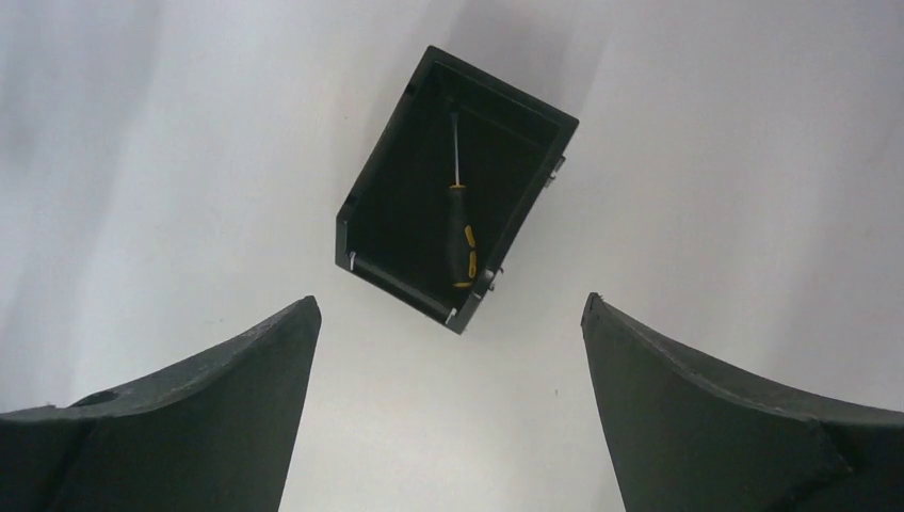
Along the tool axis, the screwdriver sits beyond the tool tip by 17.5 cm.
